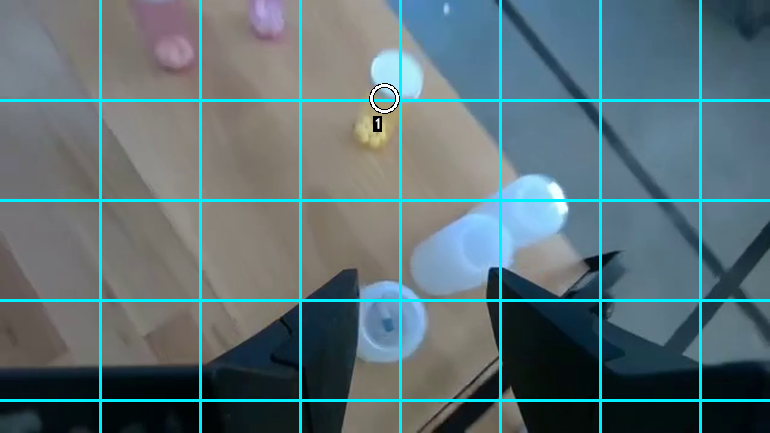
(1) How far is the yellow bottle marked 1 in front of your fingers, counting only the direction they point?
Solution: About 103 millimeters.
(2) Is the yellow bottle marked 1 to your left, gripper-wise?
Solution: Yes.
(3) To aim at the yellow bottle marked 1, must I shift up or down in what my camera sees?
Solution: Up.
